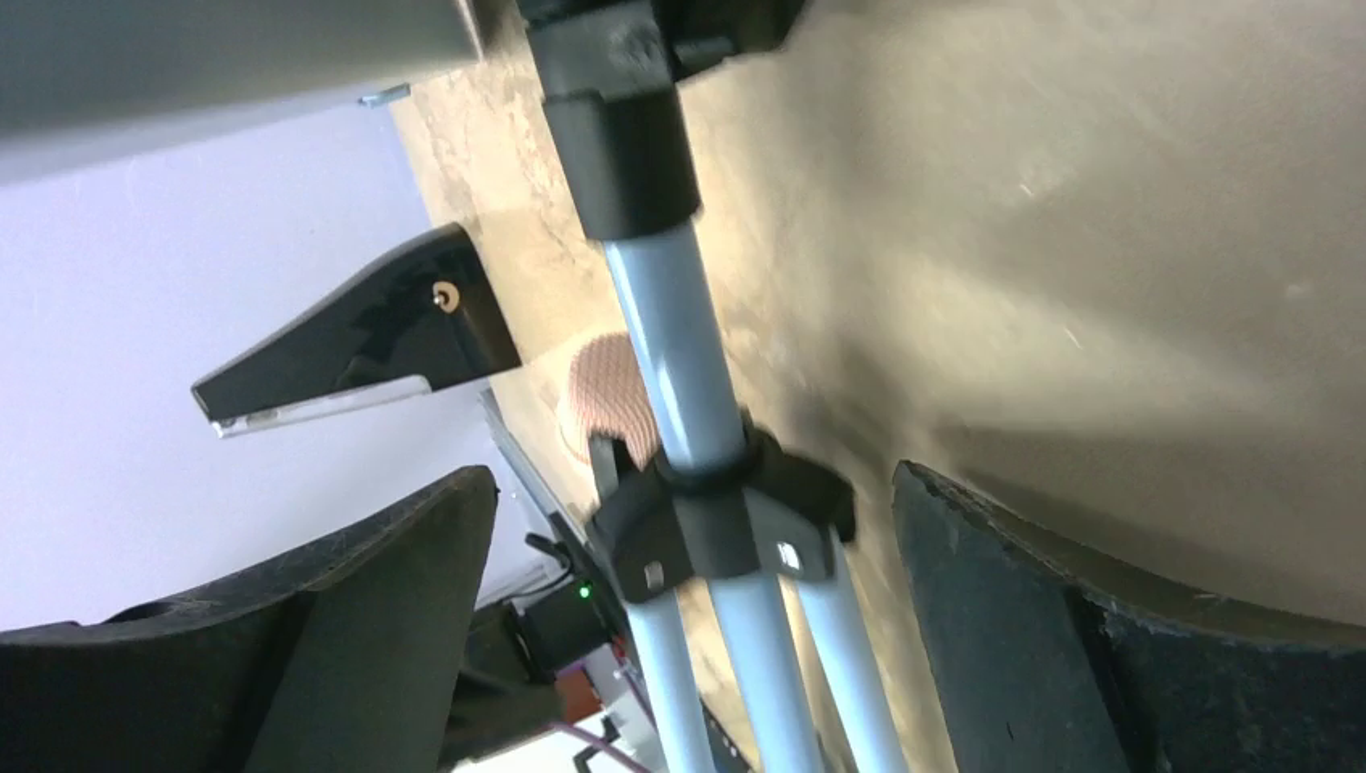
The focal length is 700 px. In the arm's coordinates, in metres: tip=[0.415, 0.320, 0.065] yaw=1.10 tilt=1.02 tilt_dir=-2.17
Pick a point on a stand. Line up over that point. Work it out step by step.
Stand: pixel (732, 514)
Spot straight below the gripper: (747, 491)
Gap right in the image: about 0.000 m
Gap up in the image: about -0.006 m
Image right, in the arm's axes = (cos(yaw), sin(yaw)) = (cos(1.10), sin(1.10)) = (0.454, 0.891)
Image up, in the arm's axes = (-sin(yaw), cos(yaw)) = (-0.891, 0.454)
Move = gap right * image right + gap up * image up = 0.000 * (0.454, 0.891) + (-0.006) * (-0.891, 0.454) = (0.005, -0.003) m
Target = tip + move = (0.415, 0.320) + (0.005, -0.003) = (0.420, 0.317) m
Distance to move = sqrt(0.005^2 + (-0.003)^2) = 0.006 m
Lined up already (within 0.02 m)? 0.006 < 0.02, so yes
